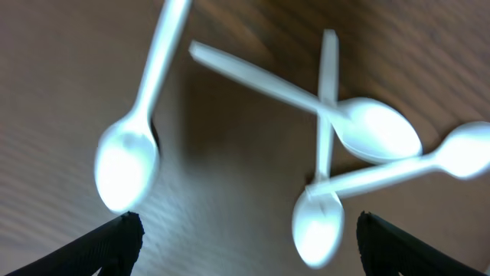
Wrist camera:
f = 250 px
Prompt: how far till the fingertips are even with the spoon at (126, 156)
(in cm) A rough figure will do. Write numbers in words.
Response: seven centimetres

Prompt: Give me the side offset to the spoon at (126, 156), measured from the fingertips. (in cm) A rough figure will do. Write numbers in words.
Response: left: eight centimetres

